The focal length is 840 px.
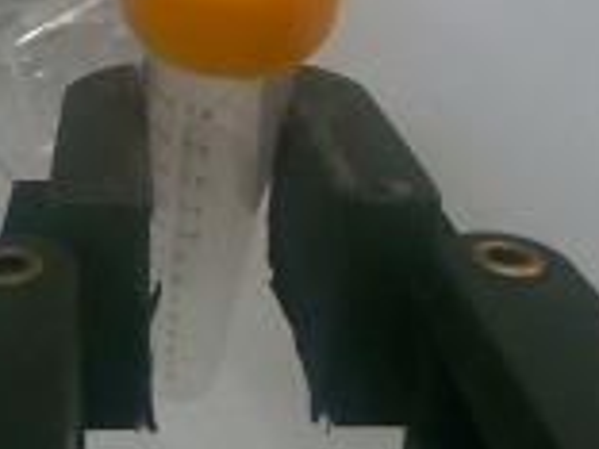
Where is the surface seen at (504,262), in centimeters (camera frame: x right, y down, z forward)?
(1.7, 0.3, 7.8)

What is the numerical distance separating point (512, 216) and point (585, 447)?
0.613 feet

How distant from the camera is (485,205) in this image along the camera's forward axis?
240 millimetres

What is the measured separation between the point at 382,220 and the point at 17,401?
0.036 m

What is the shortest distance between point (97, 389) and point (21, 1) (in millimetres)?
117

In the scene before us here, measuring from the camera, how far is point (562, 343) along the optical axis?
6.8 centimetres

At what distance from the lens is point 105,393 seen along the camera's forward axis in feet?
0.258

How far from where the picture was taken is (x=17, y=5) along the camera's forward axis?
167mm

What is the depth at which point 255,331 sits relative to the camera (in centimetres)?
21.3

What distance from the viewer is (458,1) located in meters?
0.279

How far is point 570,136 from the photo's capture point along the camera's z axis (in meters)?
0.255

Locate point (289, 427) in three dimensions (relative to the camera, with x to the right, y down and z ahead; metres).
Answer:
(-0.003, 0.047, 0.202)

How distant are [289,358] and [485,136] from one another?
91 millimetres

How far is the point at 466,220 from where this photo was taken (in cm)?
23.7

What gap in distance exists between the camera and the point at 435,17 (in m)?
0.274

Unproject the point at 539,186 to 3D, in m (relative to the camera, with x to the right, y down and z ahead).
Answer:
(0.064, -0.011, 0.245)
